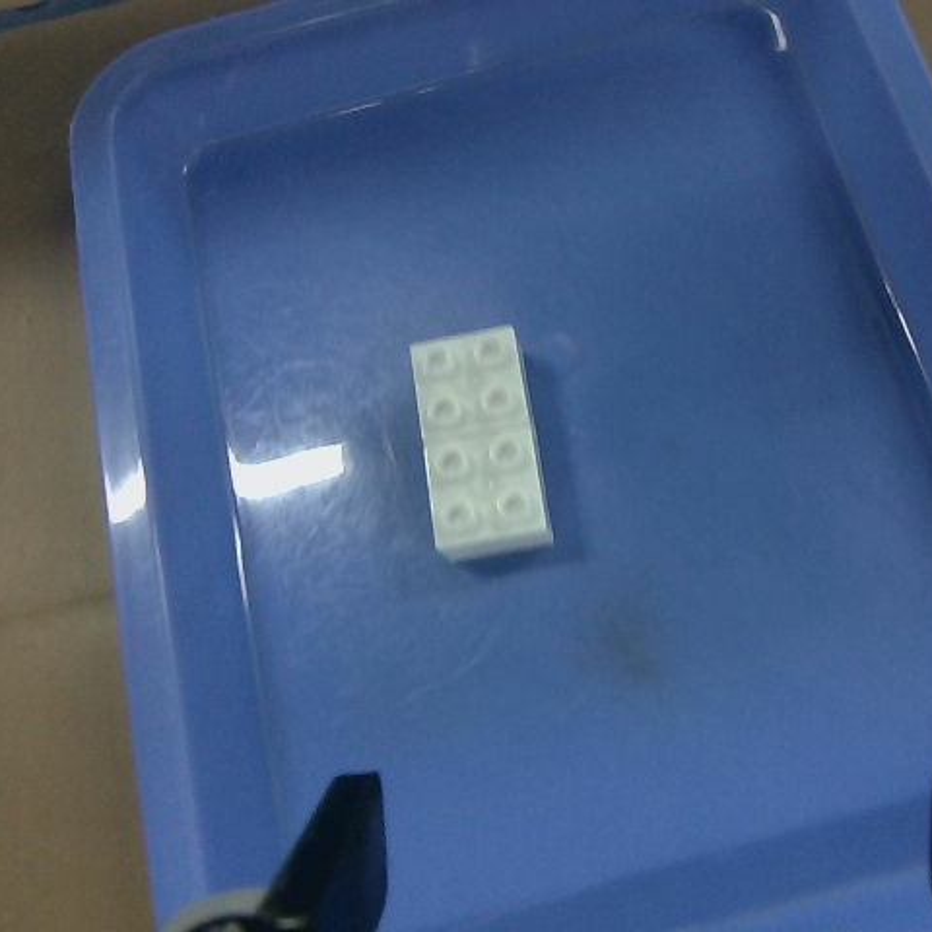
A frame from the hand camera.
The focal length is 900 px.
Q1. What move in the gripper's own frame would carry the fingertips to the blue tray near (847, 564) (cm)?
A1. 6.3 cm to the right, 1.8 cm up, 10.4 cm forward

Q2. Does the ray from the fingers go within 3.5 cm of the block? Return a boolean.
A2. false

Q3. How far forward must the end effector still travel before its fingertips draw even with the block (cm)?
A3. 10.9 cm

